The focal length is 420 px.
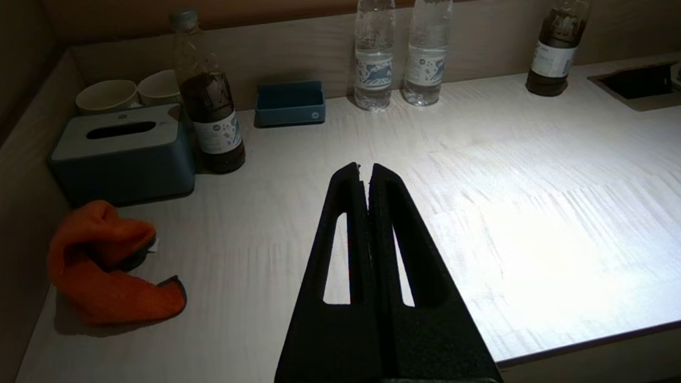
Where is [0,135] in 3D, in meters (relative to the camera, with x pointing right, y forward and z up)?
(-0.371, 0.441, 0.062)

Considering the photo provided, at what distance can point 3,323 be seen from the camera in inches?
15.29

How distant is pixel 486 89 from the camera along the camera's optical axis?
797 mm

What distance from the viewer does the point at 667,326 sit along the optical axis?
1.422 feet

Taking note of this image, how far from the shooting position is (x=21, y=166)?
1.491 ft

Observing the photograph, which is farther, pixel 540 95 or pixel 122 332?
pixel 540 95

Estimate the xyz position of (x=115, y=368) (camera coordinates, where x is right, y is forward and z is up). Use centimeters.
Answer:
(-22.3, 40.2, -17.4)

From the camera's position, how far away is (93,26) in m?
0.618

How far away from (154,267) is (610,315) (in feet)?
1.657

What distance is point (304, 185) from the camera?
600 millimetres

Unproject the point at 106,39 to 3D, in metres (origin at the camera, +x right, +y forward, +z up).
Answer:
(-0.361, 0.633, 0.236)

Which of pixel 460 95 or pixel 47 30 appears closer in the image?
pixel 47 30

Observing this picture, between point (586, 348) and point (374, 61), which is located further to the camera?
point (374, 61)

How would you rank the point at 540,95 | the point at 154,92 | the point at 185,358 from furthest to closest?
the point at 540,95, the point at 154,92, the point at 185,358

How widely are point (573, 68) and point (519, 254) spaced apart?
537mm

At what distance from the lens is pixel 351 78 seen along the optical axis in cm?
75.9

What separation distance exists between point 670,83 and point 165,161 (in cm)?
87.7

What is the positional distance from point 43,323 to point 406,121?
57.9 cm

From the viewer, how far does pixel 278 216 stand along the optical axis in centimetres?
55.4

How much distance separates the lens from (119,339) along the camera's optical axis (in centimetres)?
42.6

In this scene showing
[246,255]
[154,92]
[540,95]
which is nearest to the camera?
[246,255]

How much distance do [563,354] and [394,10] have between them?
1.711ft

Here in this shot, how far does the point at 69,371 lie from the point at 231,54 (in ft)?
1.634
